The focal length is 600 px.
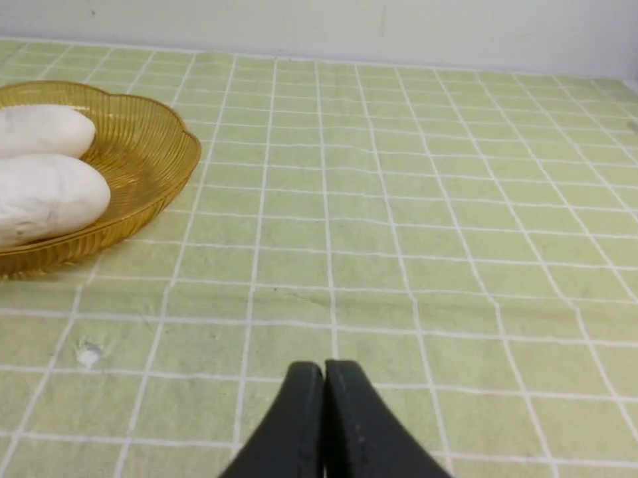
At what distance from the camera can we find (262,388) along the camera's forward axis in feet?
0.98

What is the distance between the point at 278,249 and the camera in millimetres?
399

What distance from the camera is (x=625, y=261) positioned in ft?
1.38

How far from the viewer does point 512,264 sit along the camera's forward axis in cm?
40.7

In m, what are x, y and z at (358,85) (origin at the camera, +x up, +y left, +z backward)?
(0.171, -0.044, -0.673)

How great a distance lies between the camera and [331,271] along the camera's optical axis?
384 millimetres

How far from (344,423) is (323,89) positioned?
593 millimetres

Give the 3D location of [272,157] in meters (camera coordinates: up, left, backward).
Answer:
(0.069, 0.040, -0.510)

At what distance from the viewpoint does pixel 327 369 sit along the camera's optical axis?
112 mm

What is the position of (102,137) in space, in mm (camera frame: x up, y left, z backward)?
(83, 175, -488)

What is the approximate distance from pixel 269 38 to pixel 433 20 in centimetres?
19.7

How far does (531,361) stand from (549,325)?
37mm

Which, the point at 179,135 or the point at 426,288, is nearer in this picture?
the point at 426,288

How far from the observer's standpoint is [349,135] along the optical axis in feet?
1.84

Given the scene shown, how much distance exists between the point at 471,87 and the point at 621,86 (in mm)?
193

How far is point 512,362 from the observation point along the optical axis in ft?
1.08

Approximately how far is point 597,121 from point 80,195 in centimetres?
51.9

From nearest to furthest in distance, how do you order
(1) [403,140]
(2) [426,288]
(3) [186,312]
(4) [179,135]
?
(3) [186,312] < (2) [426,288] < (4) [179,135] < (1) [403,140]

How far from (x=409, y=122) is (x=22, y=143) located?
35.1 centimetres

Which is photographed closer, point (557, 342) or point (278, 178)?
point (557, 342)

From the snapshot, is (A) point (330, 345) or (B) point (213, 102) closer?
(A) point (330, 345)

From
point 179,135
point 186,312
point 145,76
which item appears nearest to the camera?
point 186,312

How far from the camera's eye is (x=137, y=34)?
72.8 cm
